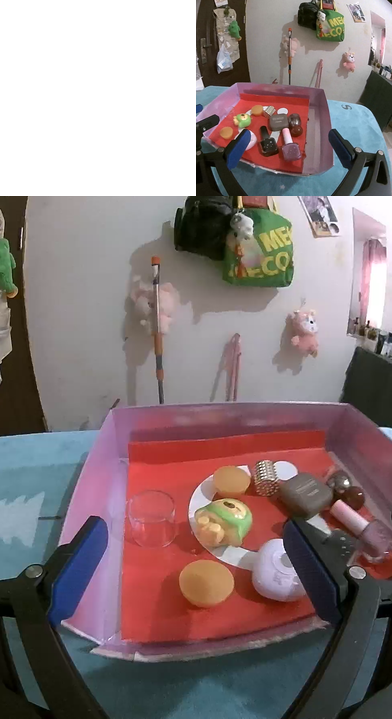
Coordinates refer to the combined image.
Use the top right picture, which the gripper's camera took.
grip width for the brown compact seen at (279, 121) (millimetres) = 48
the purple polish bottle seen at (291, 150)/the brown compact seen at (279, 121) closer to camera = purple polish bottle
